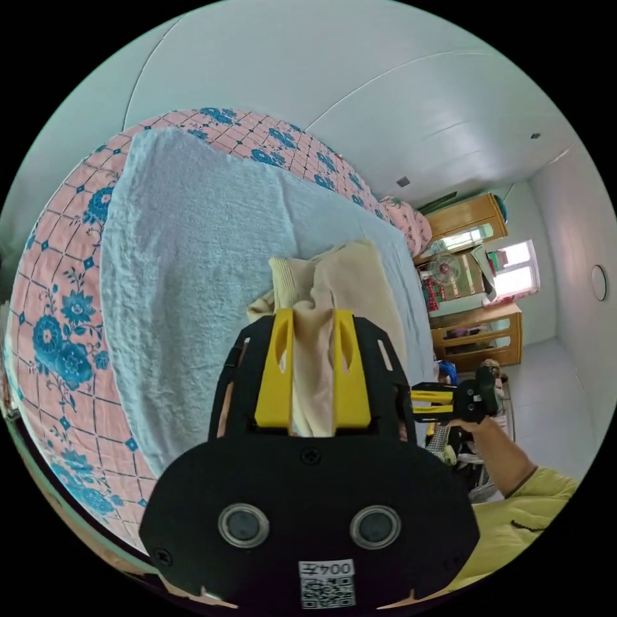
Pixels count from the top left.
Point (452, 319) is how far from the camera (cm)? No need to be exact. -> 277 centimeters
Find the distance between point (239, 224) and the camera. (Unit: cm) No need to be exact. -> 25 centimeters
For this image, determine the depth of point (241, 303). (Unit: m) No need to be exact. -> 0.23 meters
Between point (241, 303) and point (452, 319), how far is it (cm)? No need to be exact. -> 376 centimeters
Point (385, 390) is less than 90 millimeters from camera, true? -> yes
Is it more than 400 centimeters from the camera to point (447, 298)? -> no
